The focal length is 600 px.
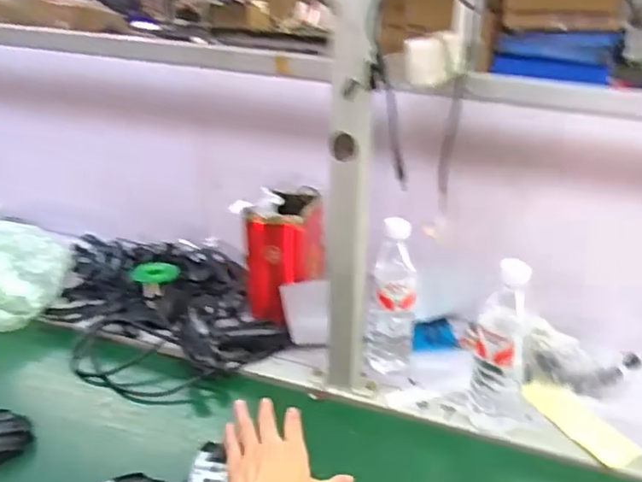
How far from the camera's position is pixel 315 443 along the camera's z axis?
0.794 meters

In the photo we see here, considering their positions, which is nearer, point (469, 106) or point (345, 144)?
point (345, 144)

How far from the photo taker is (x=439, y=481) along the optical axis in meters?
0.789

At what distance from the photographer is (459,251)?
0.981 metres

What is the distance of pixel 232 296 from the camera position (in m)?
1.062

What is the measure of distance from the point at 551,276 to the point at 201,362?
0.558 meters

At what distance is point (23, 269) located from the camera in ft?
3.451

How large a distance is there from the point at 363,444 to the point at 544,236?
0.439 metres

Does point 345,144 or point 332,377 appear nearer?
point 345,144

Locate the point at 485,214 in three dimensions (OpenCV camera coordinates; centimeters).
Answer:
(26.9, -4.2, 95.7)

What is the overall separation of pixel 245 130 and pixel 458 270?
20.55 inches

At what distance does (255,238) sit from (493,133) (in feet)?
1.303

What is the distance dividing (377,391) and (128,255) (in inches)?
25.18

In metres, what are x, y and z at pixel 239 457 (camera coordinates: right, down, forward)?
(-0.077, 0.209, 0.574)

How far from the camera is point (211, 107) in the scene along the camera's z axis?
4.025ft

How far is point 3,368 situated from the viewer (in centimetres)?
103.6

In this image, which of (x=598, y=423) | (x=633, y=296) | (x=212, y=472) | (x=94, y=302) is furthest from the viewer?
(x=94, y=302)

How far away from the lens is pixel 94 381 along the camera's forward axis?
877mm

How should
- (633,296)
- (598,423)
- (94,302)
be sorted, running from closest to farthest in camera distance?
(598,423) < (633,296) < (94,302)

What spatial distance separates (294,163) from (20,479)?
735 mm

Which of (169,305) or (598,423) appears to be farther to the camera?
(169,305)

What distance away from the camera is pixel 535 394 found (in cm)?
83.8

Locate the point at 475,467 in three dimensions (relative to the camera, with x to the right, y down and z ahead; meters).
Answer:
(0.213, 0.312, 0.780)
